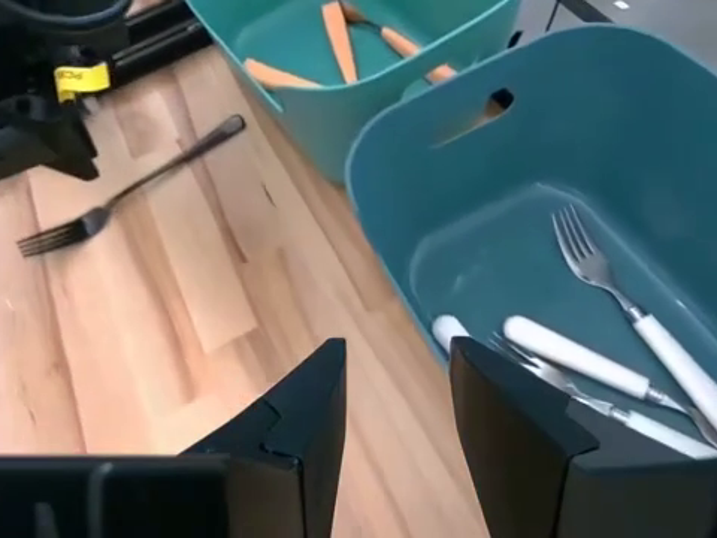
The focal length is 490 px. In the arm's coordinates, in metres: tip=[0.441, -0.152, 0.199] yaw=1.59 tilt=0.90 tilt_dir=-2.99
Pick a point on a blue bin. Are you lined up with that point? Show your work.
Blue bin: pixel (483, 165)
Spot straight below the gripper: (430, 477)
Gap right in the picture ≈ 0.048 m
Gap up in the picture ≈ 0.179 m
Picture right, in the arm's axes = (cos(yaw), sin(yaw)) = (cos(1.59), sin(1.59)) = (-0.019, 1.000)
Picture up, in the arm's axes = (-sin(yaw), cos(yaw)) = (-1.000, -0.019)
Move = gap right · picture right + gap up · picture up = 0.048 · (-0.019, 1.000) + 0.179 · (-1.000, -0.019) = (-0.180, 0.045) m
Target = tip + move = (0.441, -0.152) + (-0.180, 0.045) = (0.261, -0.107) m
Length of the move = √((-0.180)² + 0.045²) = 0.186 m
Lined up (within 0.02 m)? 0.186 ≥ 0.02, so no
